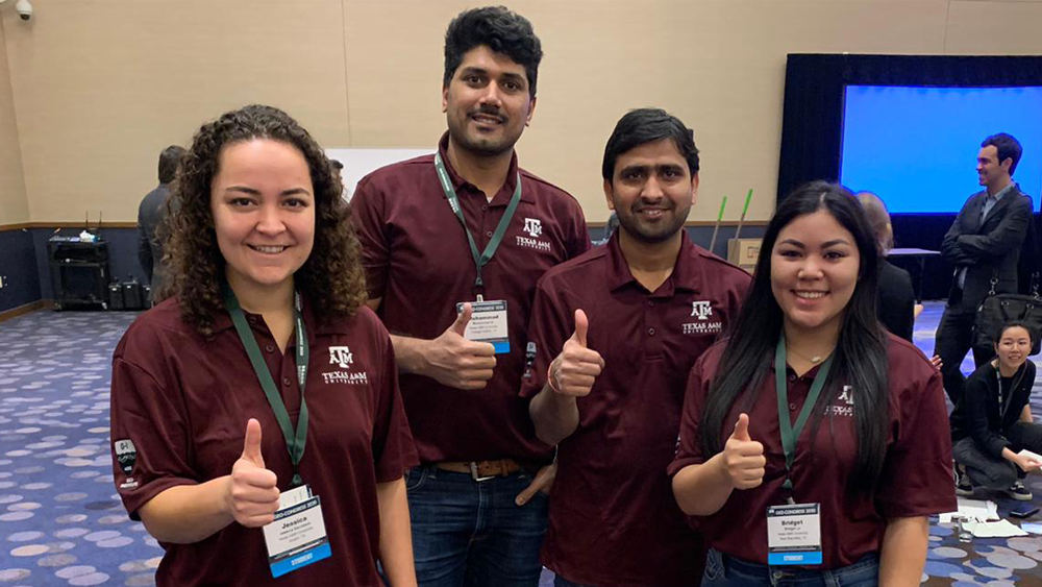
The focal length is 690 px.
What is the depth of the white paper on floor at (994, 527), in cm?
321.1
